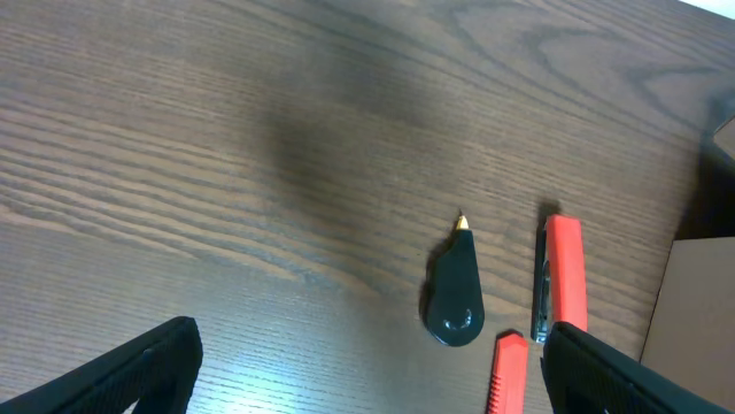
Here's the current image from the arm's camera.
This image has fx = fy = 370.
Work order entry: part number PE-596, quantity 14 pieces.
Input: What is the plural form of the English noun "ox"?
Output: Oxen
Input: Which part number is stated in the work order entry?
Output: PE-596
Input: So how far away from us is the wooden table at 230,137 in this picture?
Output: ~288 millimetres
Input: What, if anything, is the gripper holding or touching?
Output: The gripper does not appear to be holding anything between its fingers.
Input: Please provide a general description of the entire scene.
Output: The photo looks down on a brown surface with a visible wood grain. A dark teardrop-shaped object with a pointed, gold-coloured tip lies near two red, elongated objects, one of which has a dark strip alongside it. Two black gripper fingers enter from the lower edge, and part of a box-like object is visible at the right.
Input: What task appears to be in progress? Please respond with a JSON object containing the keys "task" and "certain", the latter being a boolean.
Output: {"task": "possibly picking up or sorting small items on a table", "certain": false}
